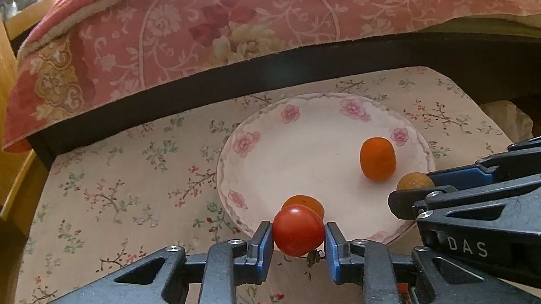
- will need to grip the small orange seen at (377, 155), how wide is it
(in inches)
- 1.2in
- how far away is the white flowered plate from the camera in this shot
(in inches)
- 11.1in
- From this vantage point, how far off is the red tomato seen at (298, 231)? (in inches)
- 5.5in
